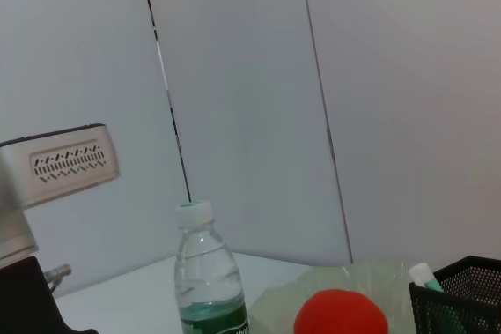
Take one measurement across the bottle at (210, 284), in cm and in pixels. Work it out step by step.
Real size ≈ 5.8 cm
Endpoints: (176, 291), (241, 279)
Size in pixels = √((241 − 176)² + (291 − 279)²) = 66 px
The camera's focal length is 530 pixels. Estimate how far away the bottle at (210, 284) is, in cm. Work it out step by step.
Depth = focal length × real size / size in pixels = 530 × 5.8 / 66 = 46.6 cm
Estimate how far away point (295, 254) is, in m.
0.858
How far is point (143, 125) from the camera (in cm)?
101.1
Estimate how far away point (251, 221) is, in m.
0.932
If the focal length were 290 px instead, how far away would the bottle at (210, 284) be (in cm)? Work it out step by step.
Depth = focal length × real size / size in pixels = 290 × 5.8 / 66 = 25.5 cm
